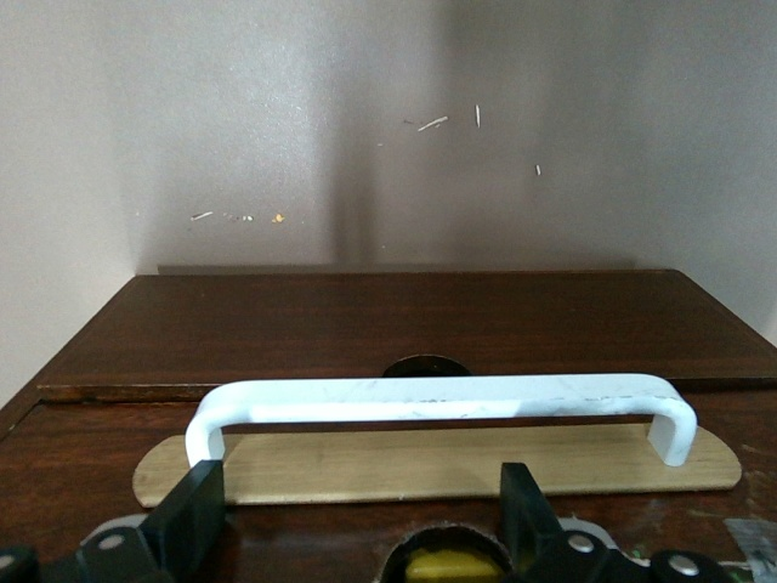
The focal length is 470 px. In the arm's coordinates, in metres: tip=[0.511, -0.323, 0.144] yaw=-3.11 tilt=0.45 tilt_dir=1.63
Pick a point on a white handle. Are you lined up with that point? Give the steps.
White handle: at (549, 395)
Going straight down, the gripper lands at: (369, 310)
Error right in the image ≈ 0.059 m
Error up in the image ≈ 0.037 m, after correcting for the viewing angle (in raw pixels, the point is below the landing spot)
Image right, in the arm's axes = (cos(yaw), sin(yaw)) = (cos(-3.11), sin(-3.11)) = (-1.000, -0.032)
Image up, in the arm's axes = (-sin(yaw), cos(yaw)) = (0.032, -1.000)
Move = error right × image right + error up × image up = 0.059 × (-1.000, -0.032) + 0.037 × (0.032, -1.000) = (-0.058, -0.039) m
New position = tip + move = (0.511, -0.323) + (-0.058, -0.039) = (0.453, -0.362) m
Length of the move = √((-0.058)² + (-0.039)²) = 0.070 m
Lined up (within 0.02 m)? 0.070 ≥ 0.02, so no
